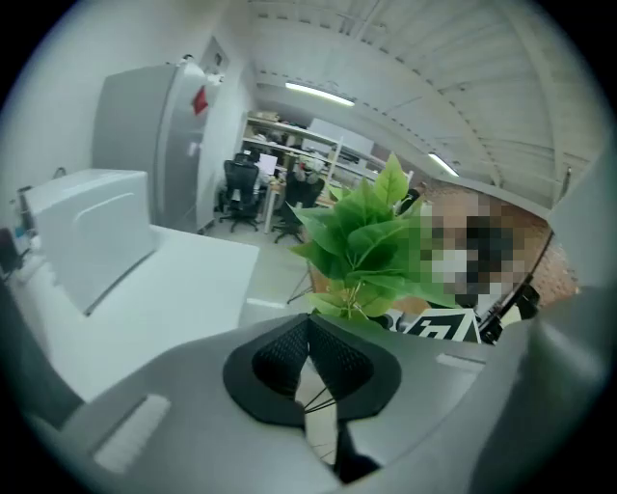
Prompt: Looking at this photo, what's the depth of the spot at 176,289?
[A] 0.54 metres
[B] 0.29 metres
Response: [B]

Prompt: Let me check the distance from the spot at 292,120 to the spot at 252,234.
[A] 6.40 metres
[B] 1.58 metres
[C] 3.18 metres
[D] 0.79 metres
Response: [C]

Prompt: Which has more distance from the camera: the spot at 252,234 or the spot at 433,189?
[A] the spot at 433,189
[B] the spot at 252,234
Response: [A]

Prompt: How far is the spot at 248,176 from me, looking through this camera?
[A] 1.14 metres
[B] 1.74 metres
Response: [B]

